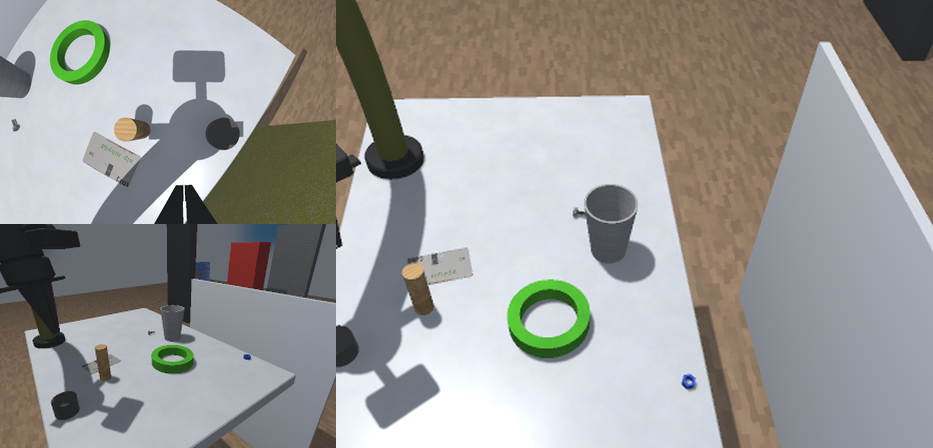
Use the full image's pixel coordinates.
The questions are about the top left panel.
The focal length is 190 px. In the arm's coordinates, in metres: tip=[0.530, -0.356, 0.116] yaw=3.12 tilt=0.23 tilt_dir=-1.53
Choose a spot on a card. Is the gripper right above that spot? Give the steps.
Card: at (111, 159)
Spot straight below the gripper: (184, 160)
Error right in the image ≈ -0.111 m
Error up in the image ≈ 0.001 m
Image right, in the arm's axes = (cos(yaw), sin(yaw)) = (cos(3.12), sin(3.12)) = (-1.000, 0.022)
Image up, in the arm's axes = (-sin(yaw), cos(yaw)) = (-0.022, -1.000)
Move = error right * image right + error up * image up = -0.111 * (-1.000, 0.022) + 0.001 * (-0.022, -1.000) = (0.111, -0.003) m
New position = tip + move = (0.530, -0.356) + (0.111, -0.003) = (0.641, -0.359) m
Distance to move = sqrt(0.111^2 + (-0.003)^2) = 0.111 m
Lined up (within 0.02 m)? 0.111 >= 0.02, so no
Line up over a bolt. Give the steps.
Bolt: at (15, 127)
Spot straight below the gripper: (184, 160)
Error right in the image ≈ -0.321 m
Error up in the image ≈ 0.047 m
Image right, in the arm's axes = (cos(yaw), sin(yaw)) = (cos(3.12), sin(3.12)) = (-1.000, 0.022)
Image up, in the arm's axes = (-sin(yaw), cos(yaw)) = (-0.022, -1.000)
Move = error right * image right + error up * image up = -0.321 * (-1.000, 0.022) + 0.047 * (-0.022, -1.000) = (0.320, -0.054) m
New position = tip + move = (0.530, -0.356) + (0.320, -0.054) = (0.850, -0.410) m
Distance to move = sqrt(0.320^2 + (-0.054)^2) = 0.325 m
Already lined up (within 0.02 m)? 0.325 >= 0.02, so no
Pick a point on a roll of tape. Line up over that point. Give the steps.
Roll of tape: at (93, 62)
Spot straight below the gripper: (184, 160)
Error right in the image ≈ -0.135 m
Error up in the image ≈ 0.146 m
Image right, in the arm's axes = (cos(yaw), sin(yaw)) = (cos(3.12), sin(3.12)) = (-1.000, 0.022)
Image up, in the arm's axes = (-sin(yaw), cos(yaw)) = (-0.022, -1.000)
Move = error right * image right + error up * image up = -0.135 * (-1.000, 0.022) + 0.146 * (-0.022, -1.000) = (0.132, -0.149) m
New position = tip + move = (0.530, -0.356) + (0.132, -0.149) = (0.662, -0.505) m
Distance to move = sqrt(0.132^2 + (-0.149)^2) = 0.199 m
Already lined up (within 0.02 m)? 0.199 >= 0.02, so no
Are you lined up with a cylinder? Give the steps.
Cylinder: at (222, 133)
Spot straight below the gripper: (184, 160)
Error right in the image ≈ 0.050 m
Error up in the image ≈ 0.038 m
Image right, in the arm's axes = (cos(yaw), sin(yaw)) = (cos(3.12), sin(3.12)) = (-1.000, 0.022)
Image up, in the arm's axes = (-sin(yaw), cos(yaw)) = (-0.022, -1.000)
Move = error right * image right + error up * image up = 0.050 * (-1.000, 0.022) + 0.038 * (-0.022, -1.000) = (-0.051, -0.037) m
New position = tip + move = (0.530, -0.356) + (-0.051, -0.037) = (0.479, -0.393) m
Distance to move = sqrt((-0.051)^2 + (-0.037)^2) = 0.063 m
Lined up (within 0.02 m)? 0.063 >= 0.02, so no
